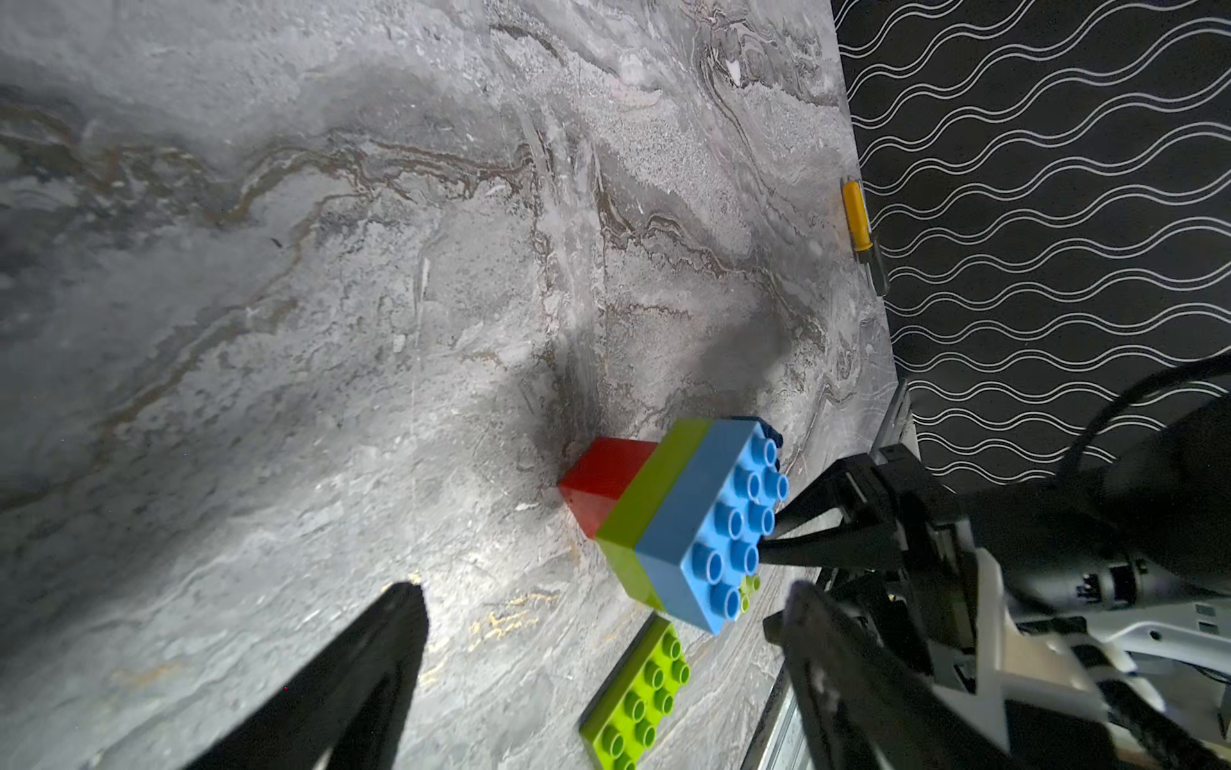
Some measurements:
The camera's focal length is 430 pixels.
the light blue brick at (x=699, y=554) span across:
38 millimeters
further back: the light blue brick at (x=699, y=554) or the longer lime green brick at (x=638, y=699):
The longer lime green brick
